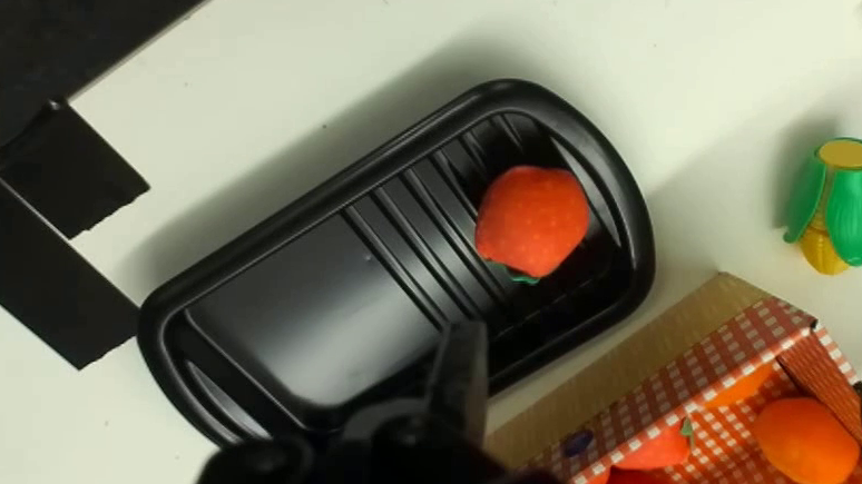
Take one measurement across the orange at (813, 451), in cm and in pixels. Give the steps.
Physical span ≈ 6.1 cm
Edge pixels: (766, 402), (844, 483)
Span in the image = √((844 - 766)² + (483 - 402)²) = 112 px
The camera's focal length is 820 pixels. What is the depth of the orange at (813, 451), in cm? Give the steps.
Depth = focal length × physical span / span in the image = 820 × 6.1 / 112 = 44.7 cm
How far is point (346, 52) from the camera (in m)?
0.373
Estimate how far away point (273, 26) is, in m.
0.363
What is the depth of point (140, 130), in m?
0.374
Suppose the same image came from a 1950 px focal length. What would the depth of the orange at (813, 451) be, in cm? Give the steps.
Depth = focal length × physical span / span in the image = 1950 × 6.1 / 112 = 106.2 cm
